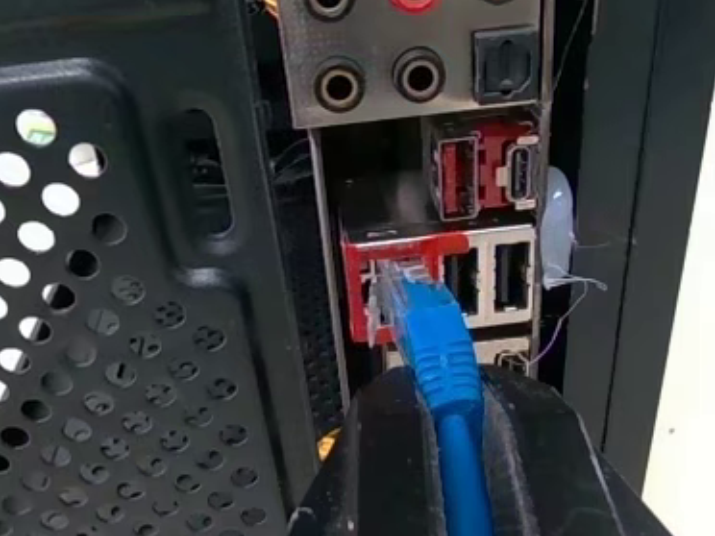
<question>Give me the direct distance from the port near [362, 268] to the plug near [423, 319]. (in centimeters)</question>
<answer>1.8 centimeters</answer>
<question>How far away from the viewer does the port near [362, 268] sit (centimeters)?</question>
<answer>12.2 centimeters</answer>
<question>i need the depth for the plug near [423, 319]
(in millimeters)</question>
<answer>107 millimeters</answer>
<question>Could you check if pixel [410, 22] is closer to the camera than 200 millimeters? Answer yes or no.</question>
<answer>yes</answer>
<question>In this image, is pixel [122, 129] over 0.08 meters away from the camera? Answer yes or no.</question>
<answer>yes</answer>
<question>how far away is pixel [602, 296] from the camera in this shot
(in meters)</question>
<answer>0.124 meters</answer>
